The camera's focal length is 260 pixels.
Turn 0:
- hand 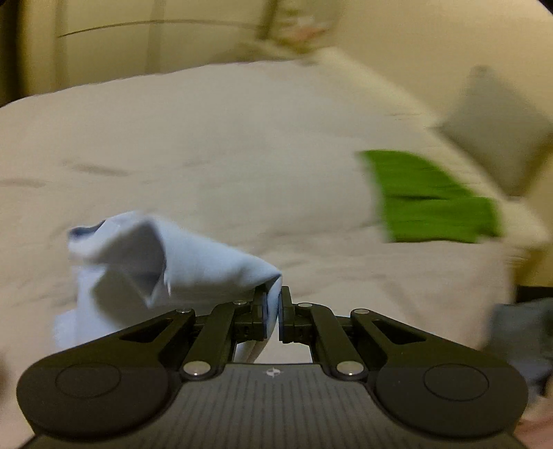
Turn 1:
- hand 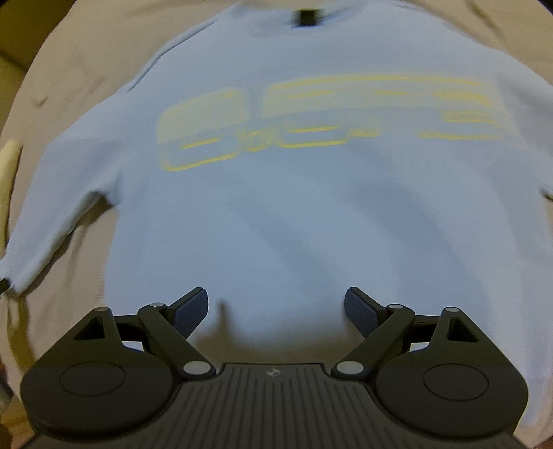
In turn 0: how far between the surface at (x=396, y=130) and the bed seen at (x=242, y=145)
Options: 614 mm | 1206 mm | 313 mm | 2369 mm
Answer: 614 mm
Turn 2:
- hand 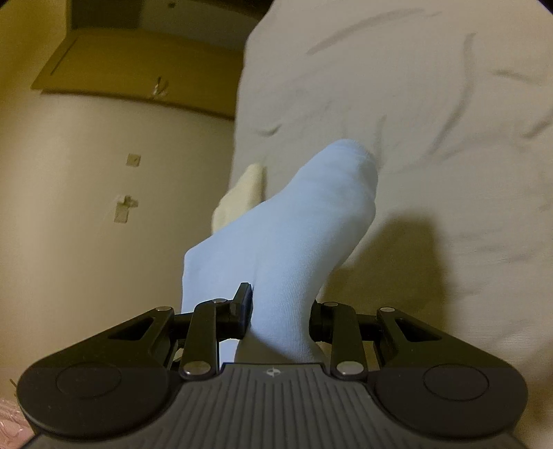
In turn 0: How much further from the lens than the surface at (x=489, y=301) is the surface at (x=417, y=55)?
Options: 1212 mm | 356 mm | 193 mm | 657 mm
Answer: 356 mm
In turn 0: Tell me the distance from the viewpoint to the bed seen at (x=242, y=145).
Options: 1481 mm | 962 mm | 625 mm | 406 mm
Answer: 625 mm
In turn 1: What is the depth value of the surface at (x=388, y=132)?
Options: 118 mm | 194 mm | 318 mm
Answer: 194 mm
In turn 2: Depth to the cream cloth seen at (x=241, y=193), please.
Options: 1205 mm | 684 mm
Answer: 684 mm
